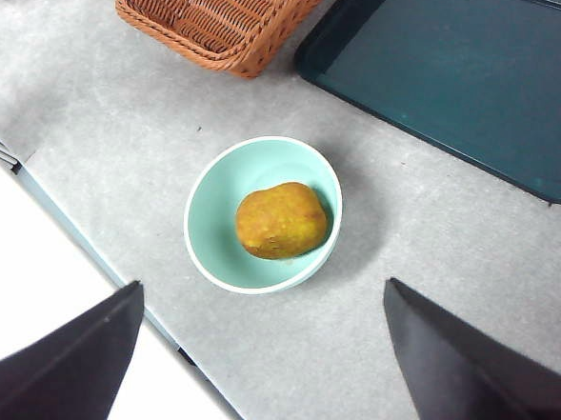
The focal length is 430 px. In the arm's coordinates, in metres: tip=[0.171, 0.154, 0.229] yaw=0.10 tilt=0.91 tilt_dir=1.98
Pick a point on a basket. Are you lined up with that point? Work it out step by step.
Basket: at (229, 6)
Where the gripper would land, going straight down: (369, 365)
Offset right in the image ~ -0.106 m
Offset up in the image ~ 0.356 m
Image right, in the arm's axes = (cos(yaw), sin(yaw)) = (cos(0.10), sin(0.10)) = (0.995, 0.100)
Image up, in the arm's axes = (-sin(yaw), cos(yaw)) = (-0.100, 0.995)
Move = offset right * image right + offset up * image up = -0.106 * (0.995, 0.100) + 0.356 * (-0.100, 0.995) = (-0.141, 0.344) m
Goal = tip + move = (0.171, 0.154) + (-0.141, 0.344) = (0.030, 0.498) m
Length of the move = sqrt((-0.141)**2 + 0.344**2) = 0.372 m
Lined up (within 0.02 m)? 0.372 >= 0.02, so no
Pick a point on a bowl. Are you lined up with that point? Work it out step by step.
Bowl: at (213, 206)
Where the gripper would land, going straight down: (369, 365)
Offset right in the image ~ -0.107 m
Offset up in the image ~ 0.118 m
Image right, in the arm's axes = (cos(yaw), sin(yaw)) = (cos(0.10), sin(0.10)) = (0.995, 0.100)
Image up, in the arm's axes = (-sin(yaw), cos(yaw)) = (-0.100, 0.995)
Move = offset right * image right + offset up * image up = -0.107 * (0.995, 0.100) + 0.118 * (-0.100, 0.995) = (-0.118, 0.107) m
Goal = tip + move = (0.171, 0.154) + (-0.118, 0.107) = (0.053, 0.261) m
Length of the move = sqrt((-0.118)**2 + 0.107**2) = 0.159 m
Lined up (within 0.02 m)? 0.159 >= 0.02, so no
